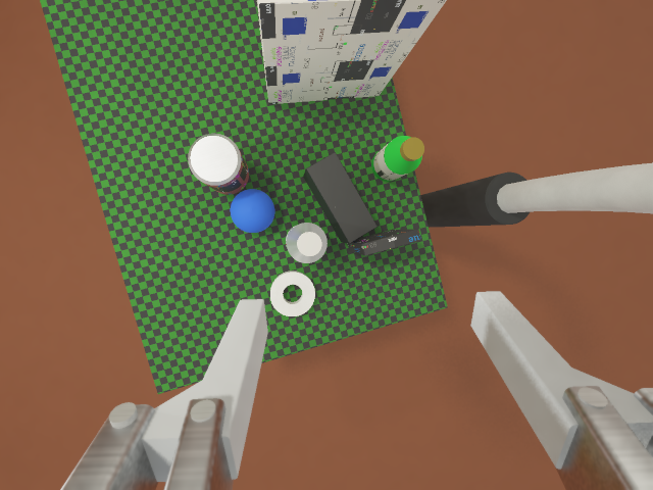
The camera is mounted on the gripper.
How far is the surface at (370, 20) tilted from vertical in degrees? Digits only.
0
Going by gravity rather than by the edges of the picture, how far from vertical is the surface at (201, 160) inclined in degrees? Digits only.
90
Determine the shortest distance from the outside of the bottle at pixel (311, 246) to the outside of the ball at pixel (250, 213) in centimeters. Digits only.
3.0
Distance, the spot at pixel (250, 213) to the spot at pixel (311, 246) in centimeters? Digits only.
12.8
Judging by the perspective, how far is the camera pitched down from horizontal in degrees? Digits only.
83
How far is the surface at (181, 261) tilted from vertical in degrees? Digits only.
90
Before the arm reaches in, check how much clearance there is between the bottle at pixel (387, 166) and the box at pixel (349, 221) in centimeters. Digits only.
5.8
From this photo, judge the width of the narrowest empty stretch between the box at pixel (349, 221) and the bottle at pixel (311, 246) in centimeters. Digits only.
2.7
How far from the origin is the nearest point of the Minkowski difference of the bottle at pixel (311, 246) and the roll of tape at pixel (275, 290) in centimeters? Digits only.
2.3
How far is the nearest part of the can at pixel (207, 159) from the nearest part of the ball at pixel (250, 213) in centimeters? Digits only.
0.7
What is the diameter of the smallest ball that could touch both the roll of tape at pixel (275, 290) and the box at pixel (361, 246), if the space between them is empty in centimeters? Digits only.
8.1
